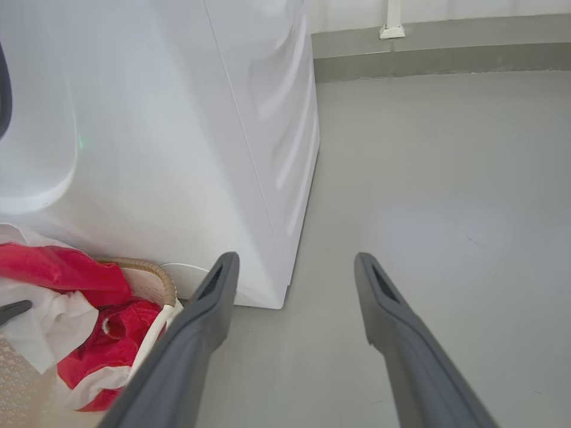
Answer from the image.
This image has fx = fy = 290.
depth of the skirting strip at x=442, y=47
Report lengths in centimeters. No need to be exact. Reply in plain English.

84 centimeters or so.

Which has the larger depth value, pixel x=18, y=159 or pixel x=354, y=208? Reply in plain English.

Pixel x=354, y=208 sits farther back.

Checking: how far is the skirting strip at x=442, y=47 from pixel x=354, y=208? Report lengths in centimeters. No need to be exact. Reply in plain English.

Straight line: 61 centimeters.

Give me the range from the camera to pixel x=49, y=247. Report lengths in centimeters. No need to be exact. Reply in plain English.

About 32 centimeters from the camera.

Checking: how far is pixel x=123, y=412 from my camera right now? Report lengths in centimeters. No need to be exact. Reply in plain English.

5 centimeters from the camera.

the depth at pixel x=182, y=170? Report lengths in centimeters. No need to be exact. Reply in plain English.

It's 25 centimeters away.

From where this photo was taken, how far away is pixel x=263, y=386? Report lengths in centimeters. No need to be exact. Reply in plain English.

Its depth is about 37 centimeters.

